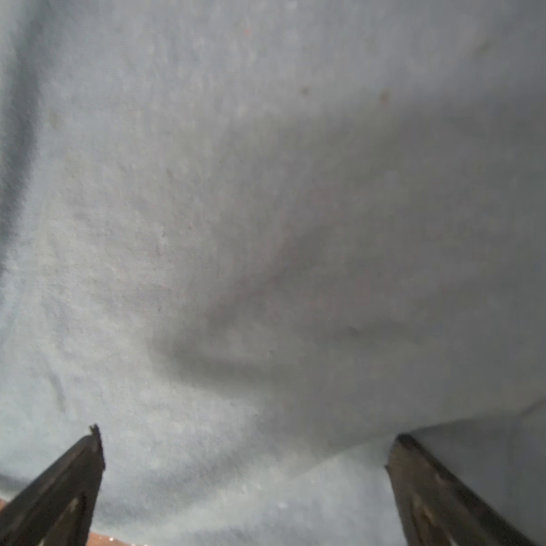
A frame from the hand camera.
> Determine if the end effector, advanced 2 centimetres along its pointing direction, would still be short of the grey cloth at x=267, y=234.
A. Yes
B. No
A
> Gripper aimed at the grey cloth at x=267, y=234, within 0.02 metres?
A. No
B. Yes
A
